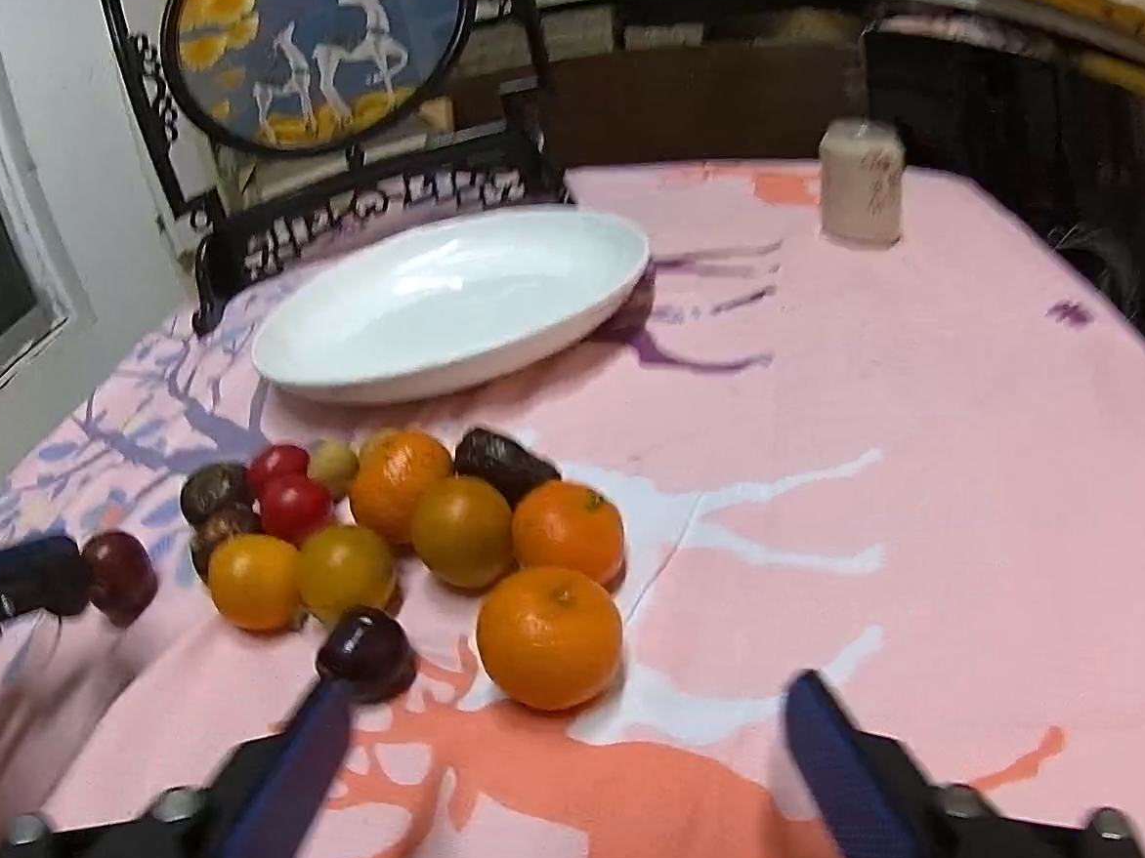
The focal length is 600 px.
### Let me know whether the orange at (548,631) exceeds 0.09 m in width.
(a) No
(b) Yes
(a) No

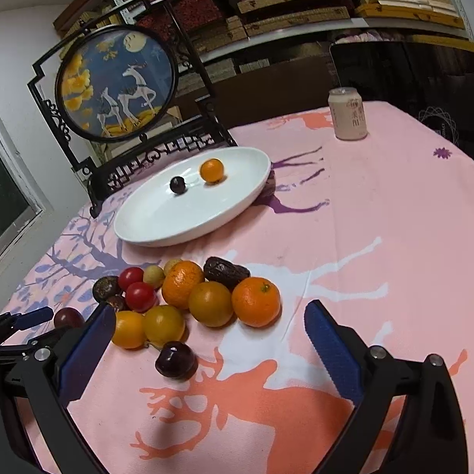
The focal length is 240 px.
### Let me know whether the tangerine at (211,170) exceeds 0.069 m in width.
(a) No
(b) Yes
(a) No

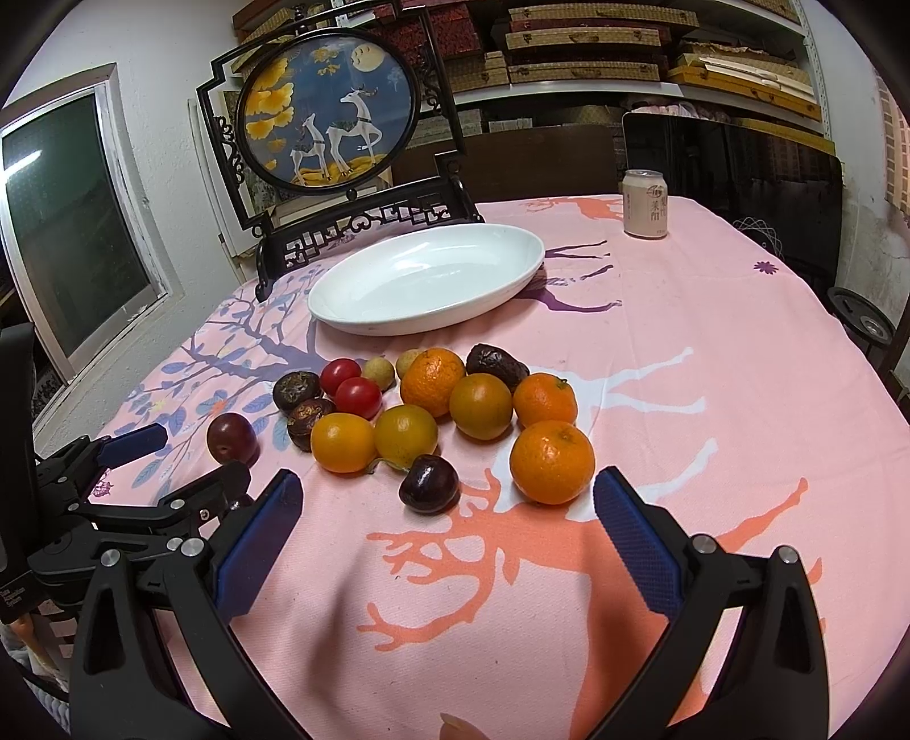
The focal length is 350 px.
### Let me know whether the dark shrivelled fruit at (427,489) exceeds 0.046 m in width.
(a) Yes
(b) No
(b) No

